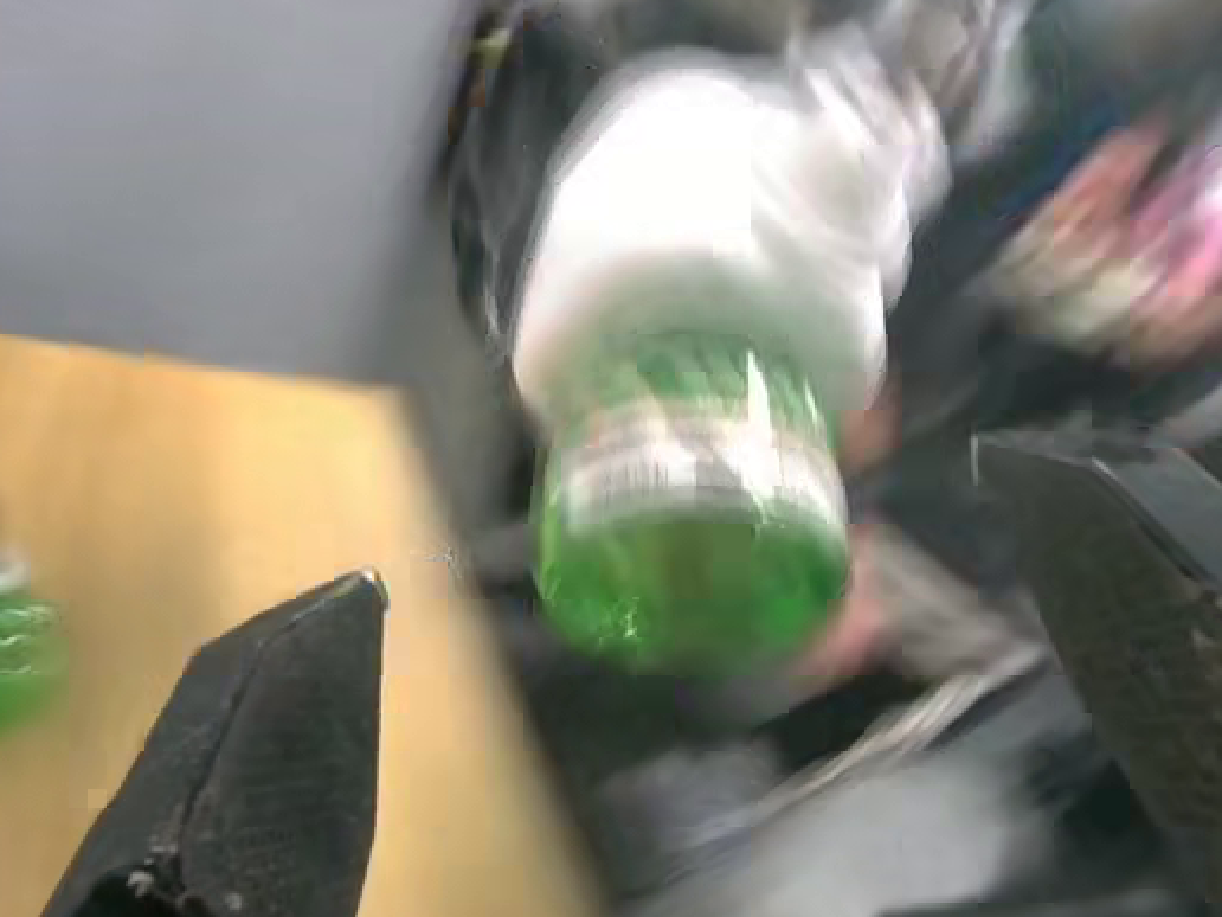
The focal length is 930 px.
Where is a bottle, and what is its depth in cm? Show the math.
Pixel: (723, 247)
Edge pixels: (524, 294), (879, 379)
Size in the image = √((879 - 524)² + (379 - 294)²) = 365 px
Physical size ≈ 4.9 cm
Distance from the camera = focal length × physical size / size in the image = 930 × 4.9 / 365 = 12.5 cm
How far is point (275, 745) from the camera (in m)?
0.076
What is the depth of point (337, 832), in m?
0.081
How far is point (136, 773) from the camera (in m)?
0.069
